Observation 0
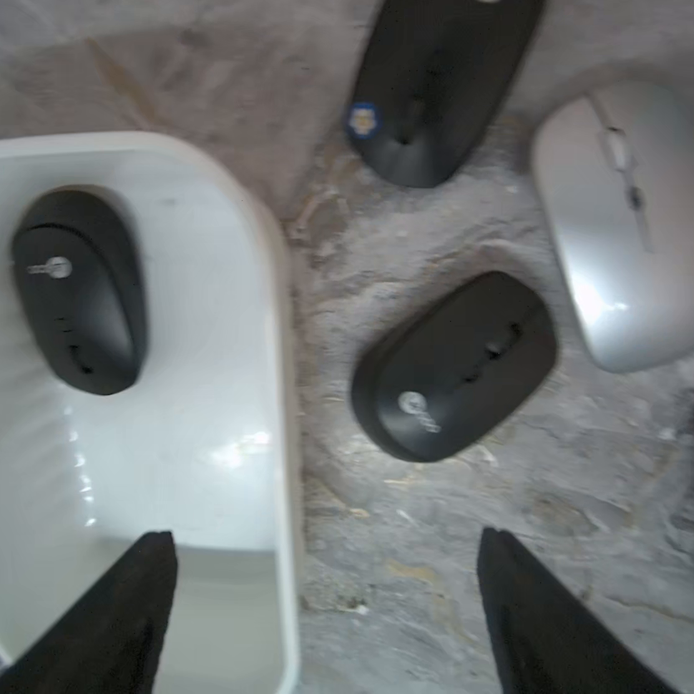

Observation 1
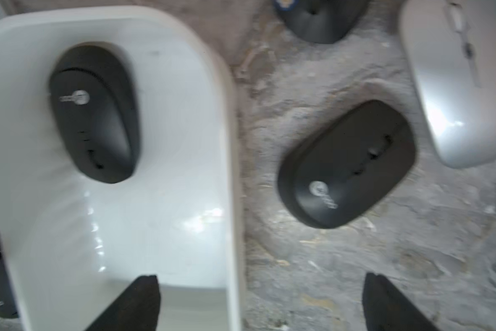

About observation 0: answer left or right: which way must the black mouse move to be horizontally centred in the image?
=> right
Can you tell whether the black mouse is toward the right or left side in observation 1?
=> left
